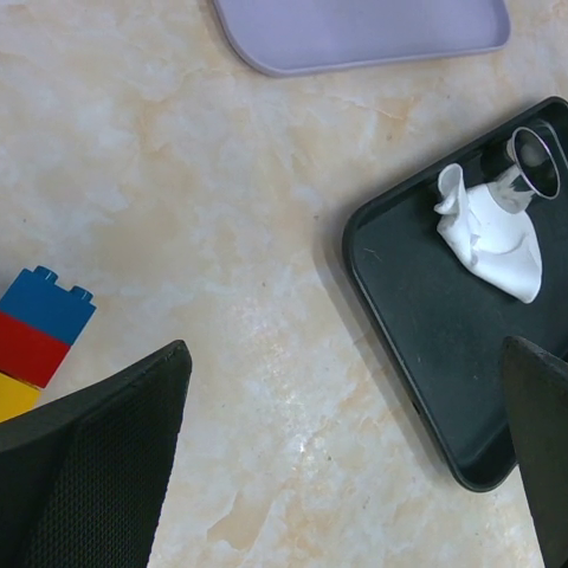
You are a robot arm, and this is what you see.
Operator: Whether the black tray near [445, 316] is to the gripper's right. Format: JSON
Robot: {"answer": true}
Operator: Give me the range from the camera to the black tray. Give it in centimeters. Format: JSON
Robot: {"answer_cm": 41.7}
